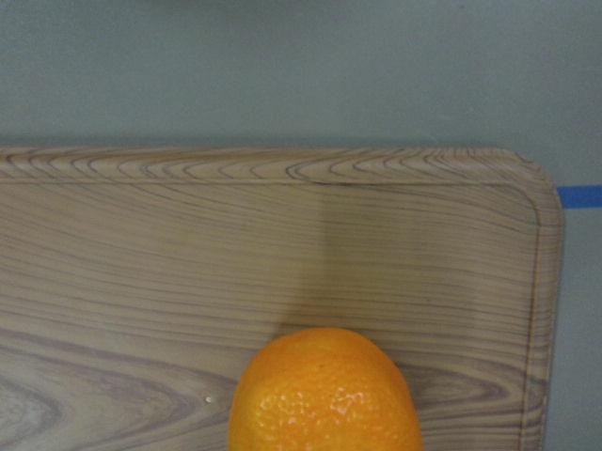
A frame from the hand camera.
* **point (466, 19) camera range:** 183 millimetres
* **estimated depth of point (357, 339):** 169 millimetres
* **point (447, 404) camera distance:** 193 millimetres
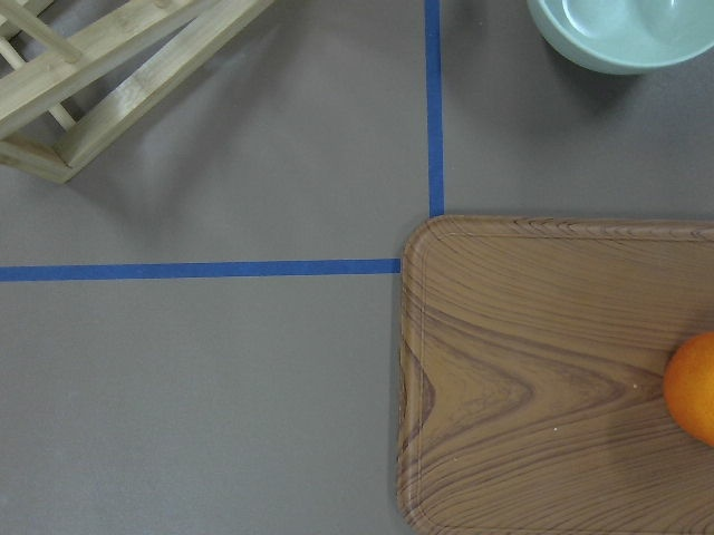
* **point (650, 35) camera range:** 340 millimetres
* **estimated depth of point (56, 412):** 351 millimetres
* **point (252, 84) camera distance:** 352 millimetres
